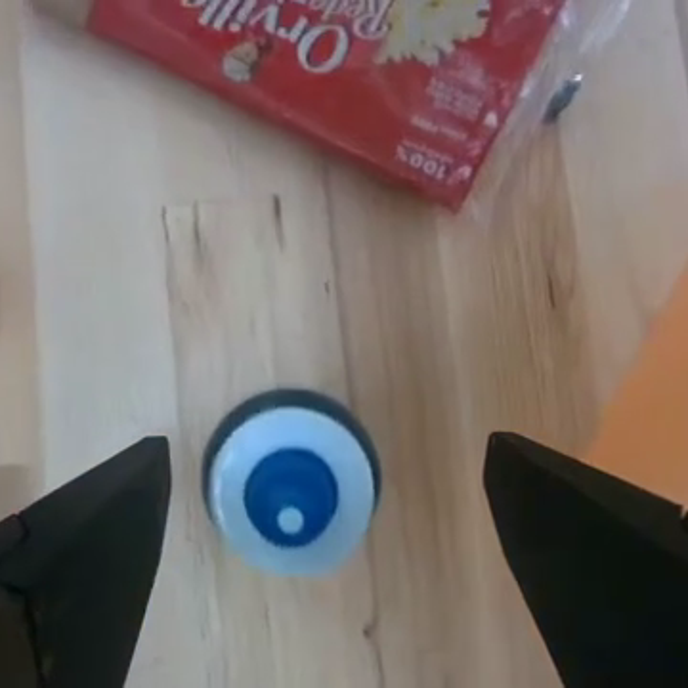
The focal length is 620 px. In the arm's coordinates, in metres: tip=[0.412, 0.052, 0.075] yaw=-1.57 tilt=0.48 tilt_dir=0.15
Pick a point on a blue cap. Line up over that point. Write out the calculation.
Blue cap: pixel (289, 484)
Going straight down, the gripper lands at: (336, 458)
Gap right in the picture ~ -0.008 m
Gap up in the picture ~ -0.004 m
Picture right, in the arm's axes = (cos(yaw), sin(yaw)) = (cos(-1.57), sin(-1.57)) = (0.001, -1.000)
Picture up, in the arm's axes = (-sin(yaw), cos(yaw)) = (1.000, 0.001)
Move = gap right * picture right + gap up * picture up = -0.008 * (0.001, -1.000) + (-0.004) * (1.000, 0.001) = (-0.004, 0.008) m
Target = tip + move = (0.412, 0.052) + (-0.004, 0.008) = (0.408, 0.060) m
Length of the move = sqrt((-0.004)**2 + 0.008**2) = 0.009 m
Lined up before moving (within 0.02 m)? 0.009 < 0.02, so yes
